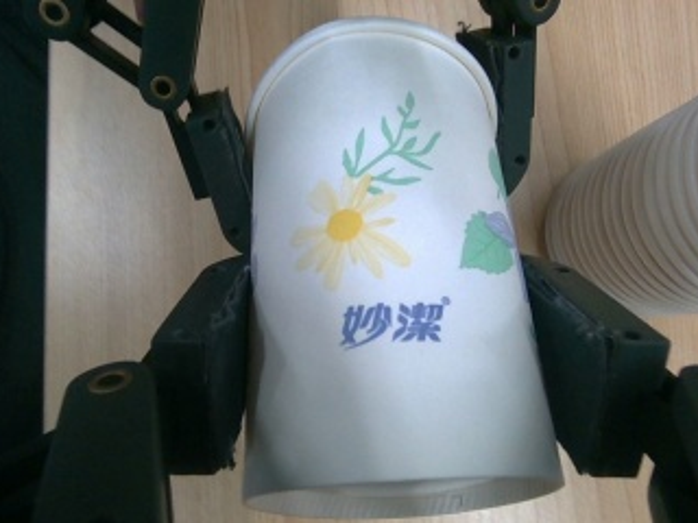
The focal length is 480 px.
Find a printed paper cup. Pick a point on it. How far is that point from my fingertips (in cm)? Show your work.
Where the fingertips would meet: pixel (379, 288), depth ≈ 11.2 cm
Printed paper cup: pixel (393, 303), depth ≈ 6.8 cm
Forward = object depth - fingertip depth = 6.8 - 11.2 = -4.4 cm
Right of the fingertips ≈ -0.1 cm
Down from the fingertips ≈ 0.0 cm
Straight-line distance = sqrt(forward^2 + right^2 + down^2) = sqrt((-4.4)^2 + (-0.1)^2 + 0.0^2) = 4.4 cm
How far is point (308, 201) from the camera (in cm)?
7.7
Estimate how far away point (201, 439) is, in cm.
6.8
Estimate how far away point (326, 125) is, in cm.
7.9
